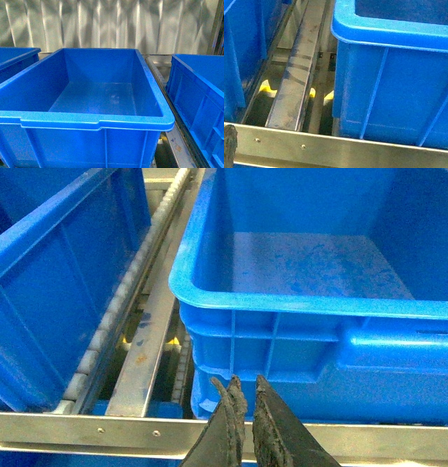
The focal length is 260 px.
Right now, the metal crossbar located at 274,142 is 19.8 centimeters from the gripper tips.
